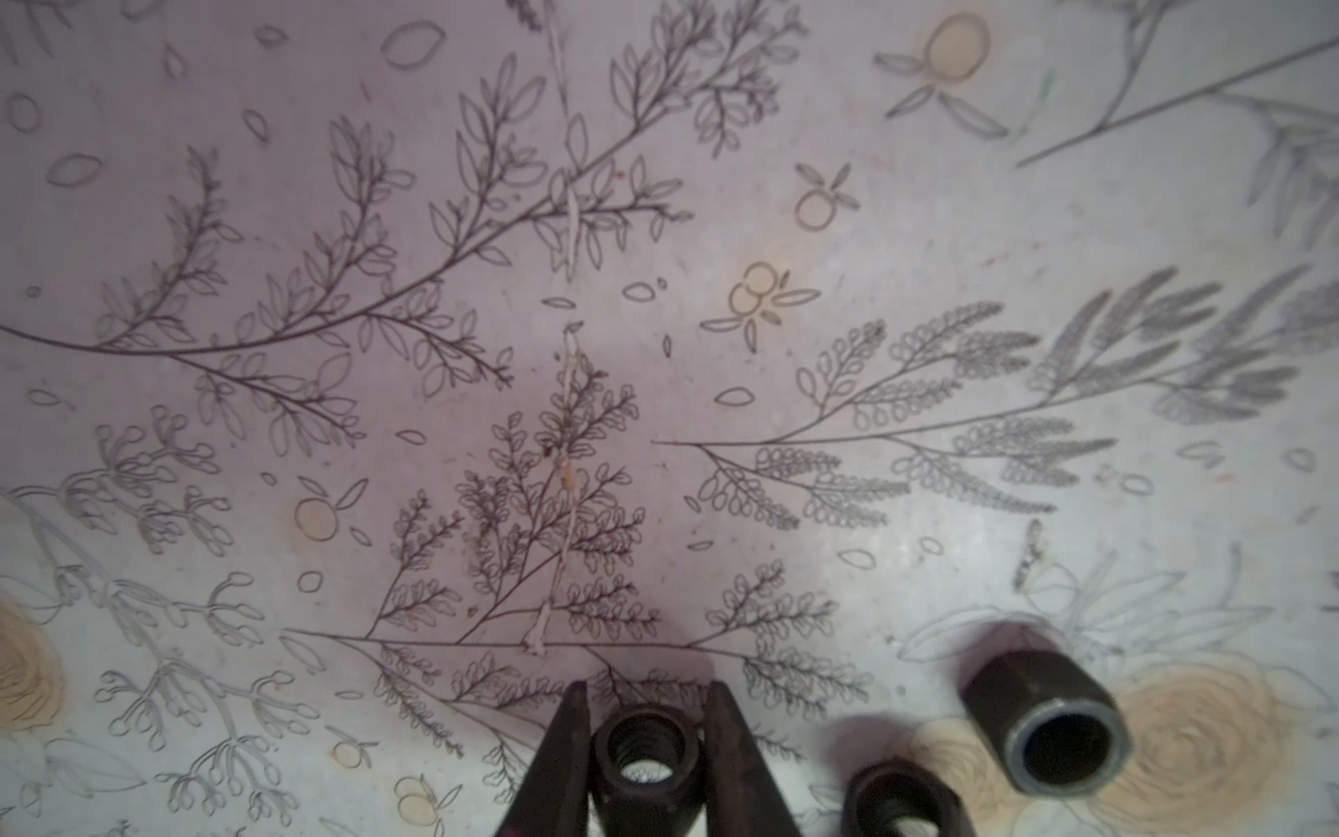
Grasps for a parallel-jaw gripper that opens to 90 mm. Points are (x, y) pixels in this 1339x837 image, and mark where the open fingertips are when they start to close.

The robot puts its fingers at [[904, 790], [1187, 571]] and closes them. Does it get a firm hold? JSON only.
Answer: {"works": false, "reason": "blocked"}

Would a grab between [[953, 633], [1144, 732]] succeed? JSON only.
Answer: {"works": true}

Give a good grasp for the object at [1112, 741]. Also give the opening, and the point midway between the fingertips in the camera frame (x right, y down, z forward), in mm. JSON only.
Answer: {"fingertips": [[1018, 820], [1035, 577]], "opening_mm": 51, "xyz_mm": [71, 48, 89]}

